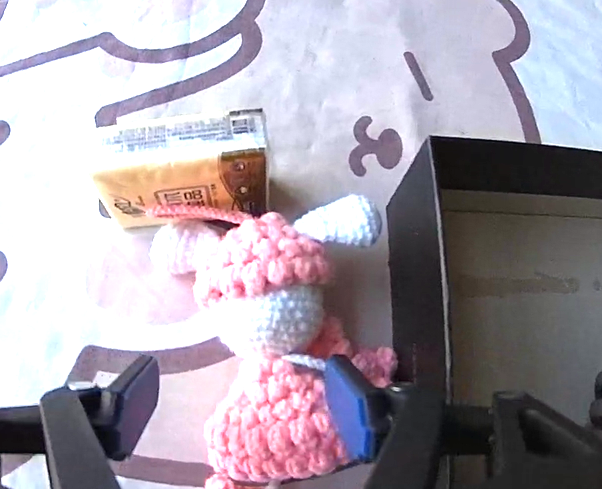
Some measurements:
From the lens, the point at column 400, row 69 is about 27.7 cm away.
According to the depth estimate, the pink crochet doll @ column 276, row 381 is 17.8 cm from the camera.
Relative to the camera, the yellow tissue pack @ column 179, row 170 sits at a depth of 19.1 cm.
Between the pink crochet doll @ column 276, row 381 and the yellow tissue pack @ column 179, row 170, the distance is 8.9 cm.
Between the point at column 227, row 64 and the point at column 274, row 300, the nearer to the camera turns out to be the point at column 274, row 300.
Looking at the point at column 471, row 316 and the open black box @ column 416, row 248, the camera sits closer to the open black box @ column 416, row 248.
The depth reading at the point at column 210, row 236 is 21.7 cm.
